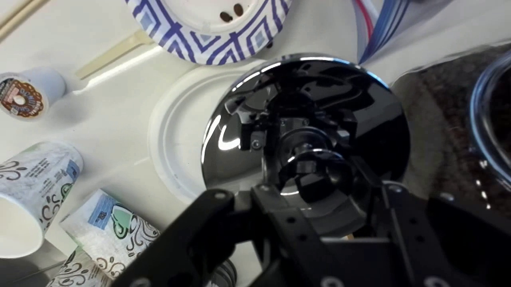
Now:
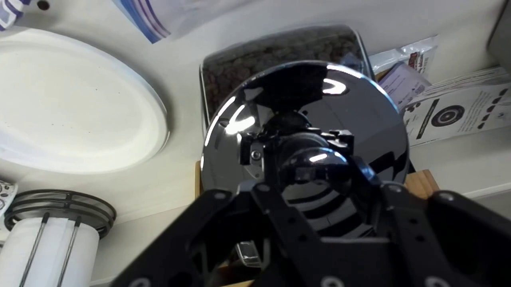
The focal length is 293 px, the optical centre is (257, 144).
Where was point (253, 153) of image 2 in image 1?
moved
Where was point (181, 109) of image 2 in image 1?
hidden
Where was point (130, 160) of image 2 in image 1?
hidden
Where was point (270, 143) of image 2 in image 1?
moved
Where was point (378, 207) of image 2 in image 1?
on the gripper
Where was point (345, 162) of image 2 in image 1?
moved
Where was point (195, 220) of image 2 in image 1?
on the gripper
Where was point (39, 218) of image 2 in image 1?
hidden
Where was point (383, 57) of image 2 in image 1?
out of view
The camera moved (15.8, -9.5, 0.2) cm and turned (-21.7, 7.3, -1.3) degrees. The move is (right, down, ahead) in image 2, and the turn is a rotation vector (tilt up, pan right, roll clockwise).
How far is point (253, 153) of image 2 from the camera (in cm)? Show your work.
In image 1: it moved, so can't triangulate
Depth ≈ 17.7 cm
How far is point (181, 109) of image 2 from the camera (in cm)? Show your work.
In image 1: hidden, so can't triangulate
Depth ≈ 36.0 cm
